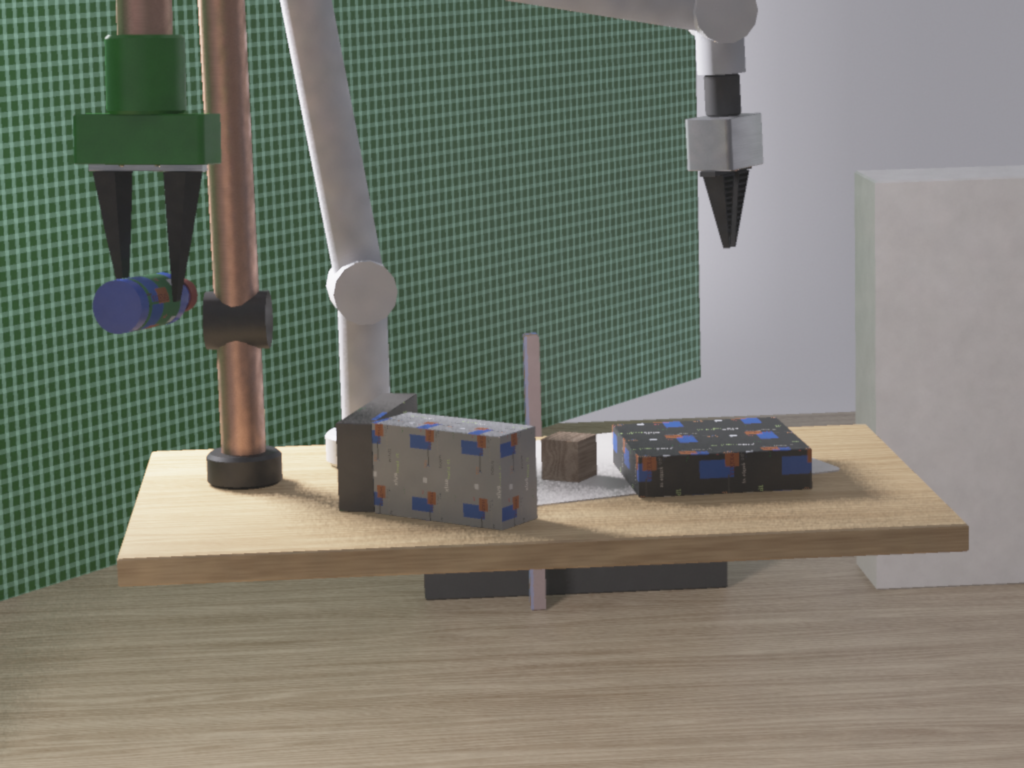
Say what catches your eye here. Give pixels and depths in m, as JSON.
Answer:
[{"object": "box", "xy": [455, 470], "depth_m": 2.744}, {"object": "bottle", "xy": [140, 303], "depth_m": 2.331}]

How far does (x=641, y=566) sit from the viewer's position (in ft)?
18.827

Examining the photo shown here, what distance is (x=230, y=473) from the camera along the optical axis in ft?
9.642

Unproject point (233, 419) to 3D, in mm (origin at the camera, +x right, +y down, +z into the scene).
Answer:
(-299, 38, 2946)

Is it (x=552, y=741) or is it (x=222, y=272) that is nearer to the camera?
(x=222, y=272)

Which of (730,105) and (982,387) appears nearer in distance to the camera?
(730,105)

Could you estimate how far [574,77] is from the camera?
7540 mm

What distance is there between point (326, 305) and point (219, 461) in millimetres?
3754

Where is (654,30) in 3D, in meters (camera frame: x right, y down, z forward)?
(0.410, -1.016, 7.876)

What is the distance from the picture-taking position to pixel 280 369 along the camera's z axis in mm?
6552

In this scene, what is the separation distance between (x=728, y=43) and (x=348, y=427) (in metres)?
0.627

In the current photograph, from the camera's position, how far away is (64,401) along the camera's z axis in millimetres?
5932

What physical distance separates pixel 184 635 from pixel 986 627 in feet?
5.238

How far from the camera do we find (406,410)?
2.928 m

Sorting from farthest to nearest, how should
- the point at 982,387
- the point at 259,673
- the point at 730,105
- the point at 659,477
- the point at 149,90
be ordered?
the point at 982,387 > the point at 259,673 > the point at 730,105 > the point at 659,477 > the point at 149,90

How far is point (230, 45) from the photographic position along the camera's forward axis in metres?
2.863

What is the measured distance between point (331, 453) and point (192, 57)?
10.834 feet

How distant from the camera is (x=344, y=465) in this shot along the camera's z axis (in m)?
2.817
